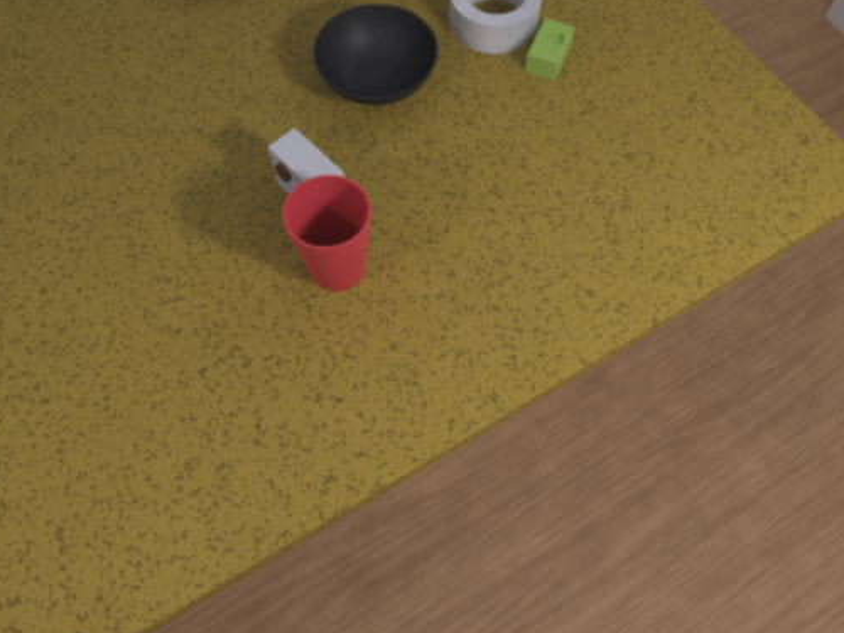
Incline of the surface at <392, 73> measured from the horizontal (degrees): 1
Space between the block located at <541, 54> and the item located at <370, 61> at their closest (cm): 11
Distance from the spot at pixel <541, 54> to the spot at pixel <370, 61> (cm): 21
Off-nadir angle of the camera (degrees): 25
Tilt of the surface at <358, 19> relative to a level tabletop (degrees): 65
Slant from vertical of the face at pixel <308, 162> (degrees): 90
